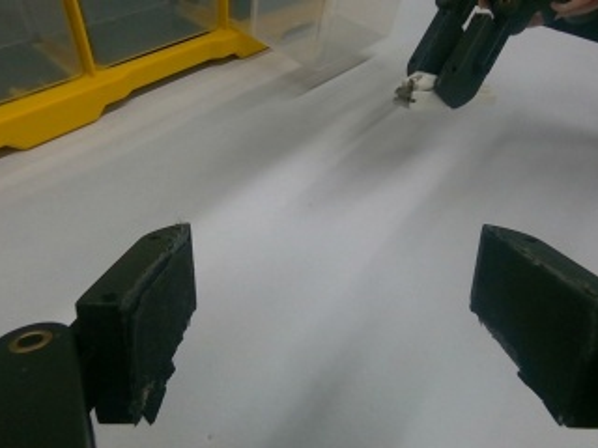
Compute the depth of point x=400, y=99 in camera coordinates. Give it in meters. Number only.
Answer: 0.205
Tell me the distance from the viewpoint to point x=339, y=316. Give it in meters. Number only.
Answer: 0.199
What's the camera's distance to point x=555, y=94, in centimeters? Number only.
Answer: 38.0
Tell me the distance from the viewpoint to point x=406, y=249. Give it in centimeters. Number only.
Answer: 23.3
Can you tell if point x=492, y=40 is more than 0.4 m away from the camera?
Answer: no
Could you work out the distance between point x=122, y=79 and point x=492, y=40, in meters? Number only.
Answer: 0.232
